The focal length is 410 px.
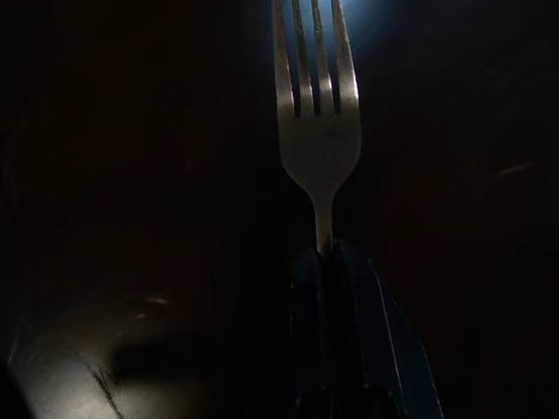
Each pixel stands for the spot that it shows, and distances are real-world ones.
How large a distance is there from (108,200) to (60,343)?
0.04 metres

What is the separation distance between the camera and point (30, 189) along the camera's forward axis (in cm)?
11.7

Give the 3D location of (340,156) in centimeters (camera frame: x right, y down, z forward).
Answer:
(1.6, -1.4, 10.6)

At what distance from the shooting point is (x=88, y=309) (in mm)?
114

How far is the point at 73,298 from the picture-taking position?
114 mm

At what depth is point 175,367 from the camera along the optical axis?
114 mm

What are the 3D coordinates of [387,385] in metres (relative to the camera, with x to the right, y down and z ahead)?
(0.017, 0.028, 0.064)

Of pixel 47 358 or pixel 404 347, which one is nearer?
pixel 404 347

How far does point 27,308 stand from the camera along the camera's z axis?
113 millimetres

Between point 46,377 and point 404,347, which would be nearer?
point 404,347

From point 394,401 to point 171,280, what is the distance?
0.242ft

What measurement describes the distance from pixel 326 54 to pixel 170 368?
0.10 meters

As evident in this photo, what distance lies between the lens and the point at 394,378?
0.07 meters

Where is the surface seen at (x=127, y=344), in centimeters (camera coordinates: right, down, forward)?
(-4.2, 3.7, 11.4)

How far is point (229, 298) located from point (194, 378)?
0.076 feet

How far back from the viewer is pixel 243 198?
0.12 metres

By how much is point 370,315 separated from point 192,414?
66mm

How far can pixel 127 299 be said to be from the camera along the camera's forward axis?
0.12m

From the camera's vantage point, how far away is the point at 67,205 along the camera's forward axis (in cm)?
11.8

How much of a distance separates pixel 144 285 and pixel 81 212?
0.03m
